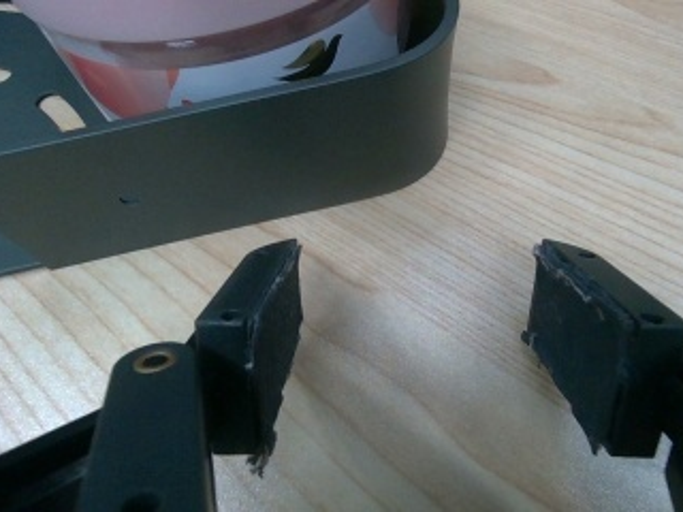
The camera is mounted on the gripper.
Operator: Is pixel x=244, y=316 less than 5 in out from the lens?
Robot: yes
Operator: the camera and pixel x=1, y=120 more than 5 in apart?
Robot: yes
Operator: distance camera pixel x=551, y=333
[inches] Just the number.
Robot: 3.2
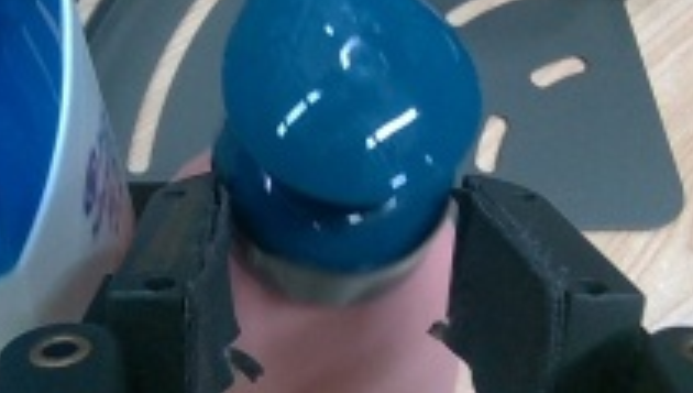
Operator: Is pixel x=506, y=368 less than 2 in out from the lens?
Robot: no
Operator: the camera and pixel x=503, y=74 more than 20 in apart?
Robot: no
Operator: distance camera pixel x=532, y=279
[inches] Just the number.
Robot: 3.3
